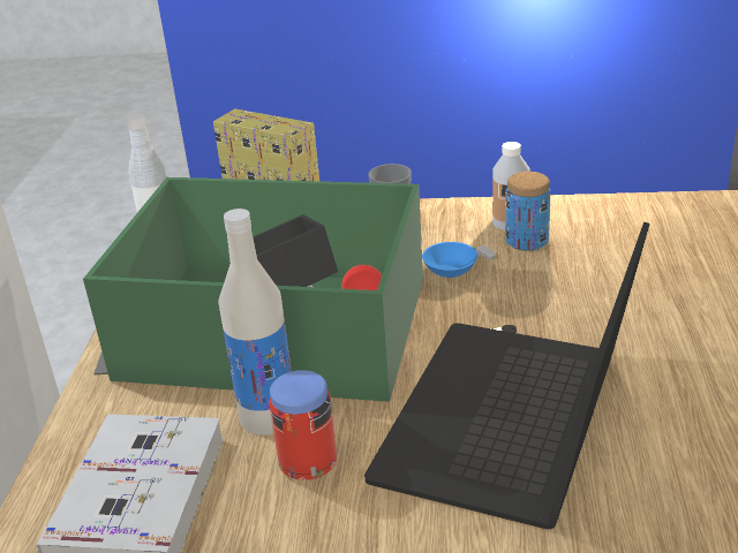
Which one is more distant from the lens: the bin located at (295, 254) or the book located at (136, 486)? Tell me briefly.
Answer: The bin, by depth.
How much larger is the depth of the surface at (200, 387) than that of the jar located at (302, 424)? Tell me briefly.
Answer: 0.2 meters farther.
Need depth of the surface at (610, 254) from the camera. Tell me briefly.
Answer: 1.6 meters, roughly.
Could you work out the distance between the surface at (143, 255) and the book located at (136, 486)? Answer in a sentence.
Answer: It's about 0.4 meters.
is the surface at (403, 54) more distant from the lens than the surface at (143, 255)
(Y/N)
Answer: Y
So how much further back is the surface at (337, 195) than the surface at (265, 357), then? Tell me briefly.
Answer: 0.3 meters farther.
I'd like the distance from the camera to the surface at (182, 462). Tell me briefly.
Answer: 1.1 meters.
